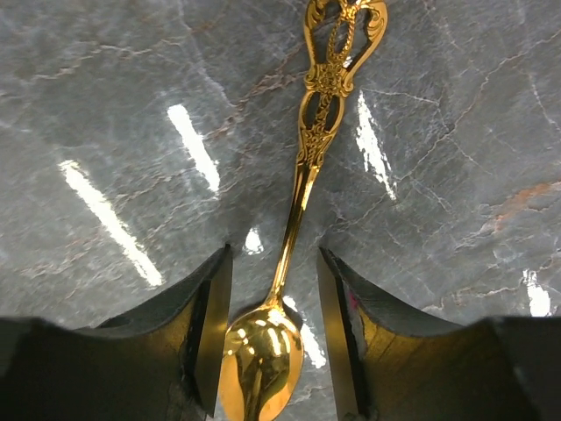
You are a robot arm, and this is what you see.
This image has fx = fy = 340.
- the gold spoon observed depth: 6.2 in
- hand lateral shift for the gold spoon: left 0.2 in
